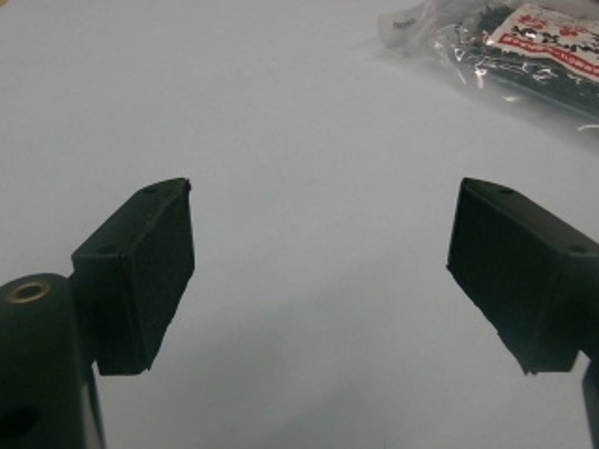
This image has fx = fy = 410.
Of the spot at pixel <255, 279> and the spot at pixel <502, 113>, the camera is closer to the spot at pixel <255, 279>.
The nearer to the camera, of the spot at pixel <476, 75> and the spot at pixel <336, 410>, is the spot at pixel <336, 410>.
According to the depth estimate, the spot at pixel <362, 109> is 266 millimeters from the camera.
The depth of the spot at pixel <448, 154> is 243 millimeters.
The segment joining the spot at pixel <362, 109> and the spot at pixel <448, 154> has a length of 63 millimeters.
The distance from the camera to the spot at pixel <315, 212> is 208 millimeters.
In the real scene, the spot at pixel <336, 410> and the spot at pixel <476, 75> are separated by 249 millimeters, point to point.
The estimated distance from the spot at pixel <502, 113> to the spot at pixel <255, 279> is 207 millimeters.
